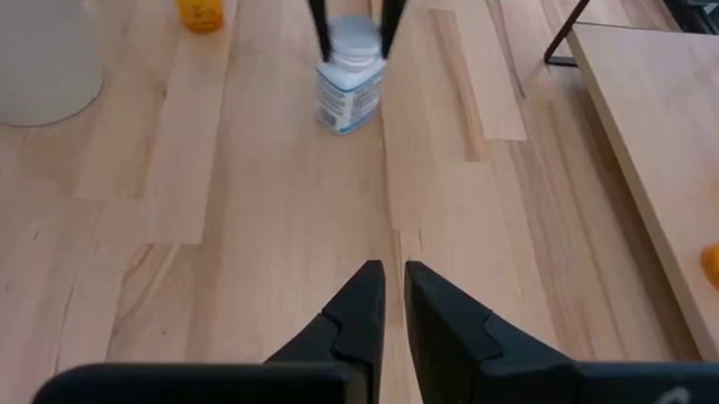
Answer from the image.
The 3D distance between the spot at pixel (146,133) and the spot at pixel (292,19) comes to 7.3 in.
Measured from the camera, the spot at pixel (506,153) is 14.4 in away.
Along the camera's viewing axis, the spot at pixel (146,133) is 12.7 in out.
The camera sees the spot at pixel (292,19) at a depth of 16.2 in.
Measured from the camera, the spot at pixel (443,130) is 14.5 in away.
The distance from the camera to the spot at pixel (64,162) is 11.9 in.
